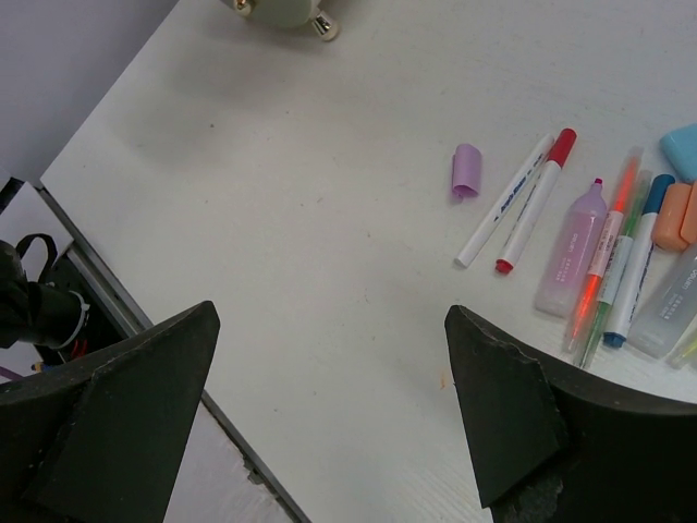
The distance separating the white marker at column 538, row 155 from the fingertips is 25.6 cm.
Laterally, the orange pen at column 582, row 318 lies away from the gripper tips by 16.0 cm to the right.
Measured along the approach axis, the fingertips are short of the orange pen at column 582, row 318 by 7.1 cm.
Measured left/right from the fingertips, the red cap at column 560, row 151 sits 16.5 cm to the right.
